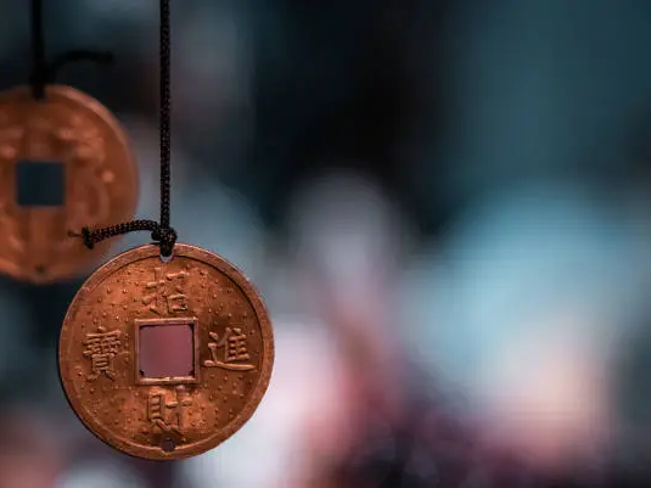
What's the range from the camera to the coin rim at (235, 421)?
Maybe 158 millimeters.

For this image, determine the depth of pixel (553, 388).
Around 215 millimeters.

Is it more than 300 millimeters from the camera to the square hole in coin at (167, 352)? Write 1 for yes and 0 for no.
0

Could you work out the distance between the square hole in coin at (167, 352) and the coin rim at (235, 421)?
Estimated: 48 millimeters.

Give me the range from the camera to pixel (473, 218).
Depth: 212 millimeters.

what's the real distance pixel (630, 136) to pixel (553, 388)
46 millimeters or so.

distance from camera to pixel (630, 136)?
About 217 millimeters.

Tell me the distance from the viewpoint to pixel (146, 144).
That's 208 millimeters.

